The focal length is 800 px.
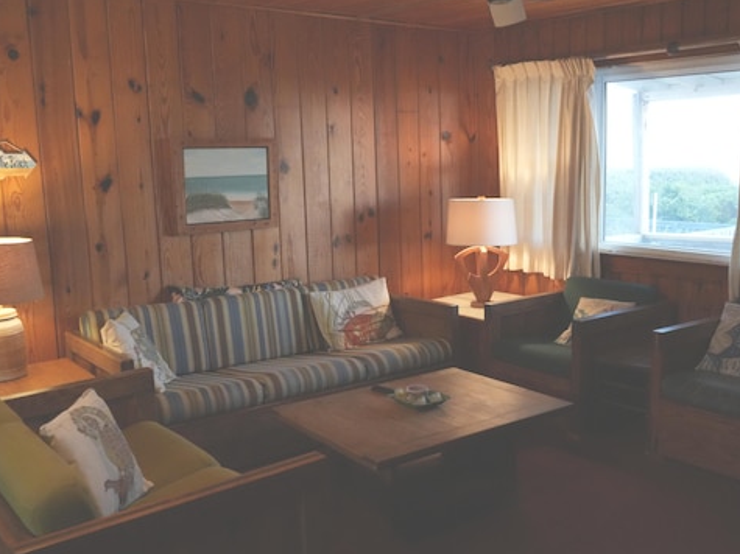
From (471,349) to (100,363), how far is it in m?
2.07

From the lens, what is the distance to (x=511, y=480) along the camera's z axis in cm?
329

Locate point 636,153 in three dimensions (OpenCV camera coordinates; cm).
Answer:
(156, -73, 462)

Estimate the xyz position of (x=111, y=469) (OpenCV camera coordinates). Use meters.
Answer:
(-0.75, 0.56, 2.39)

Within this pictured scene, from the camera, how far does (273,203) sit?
4439 millimetres

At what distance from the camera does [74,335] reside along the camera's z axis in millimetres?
3774

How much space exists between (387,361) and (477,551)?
55.0 inches

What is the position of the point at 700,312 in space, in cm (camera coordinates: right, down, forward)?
(175, 19, 415)

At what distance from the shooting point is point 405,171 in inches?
198

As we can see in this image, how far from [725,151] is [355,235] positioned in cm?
212

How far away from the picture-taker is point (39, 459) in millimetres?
1990

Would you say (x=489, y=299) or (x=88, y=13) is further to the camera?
(x=489, y=299)

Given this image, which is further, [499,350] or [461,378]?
[499,350]

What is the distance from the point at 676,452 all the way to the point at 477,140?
2544 mm

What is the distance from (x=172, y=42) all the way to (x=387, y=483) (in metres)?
2.44

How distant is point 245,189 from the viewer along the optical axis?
4357mm

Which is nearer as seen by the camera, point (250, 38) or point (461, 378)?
point (461, 378)

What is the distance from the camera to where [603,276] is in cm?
466

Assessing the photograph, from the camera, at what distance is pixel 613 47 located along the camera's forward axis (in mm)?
4389

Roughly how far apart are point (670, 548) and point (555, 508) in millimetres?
502

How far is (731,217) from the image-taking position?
13.5 feet
